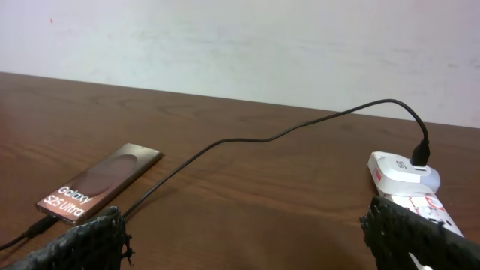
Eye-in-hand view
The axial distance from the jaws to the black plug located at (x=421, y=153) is 19.7cm.
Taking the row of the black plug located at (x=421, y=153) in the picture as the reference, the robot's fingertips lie below it.
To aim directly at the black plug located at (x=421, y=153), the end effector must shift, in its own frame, down.
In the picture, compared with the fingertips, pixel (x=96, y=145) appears higher.
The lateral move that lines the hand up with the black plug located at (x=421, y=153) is 23.1cm right.
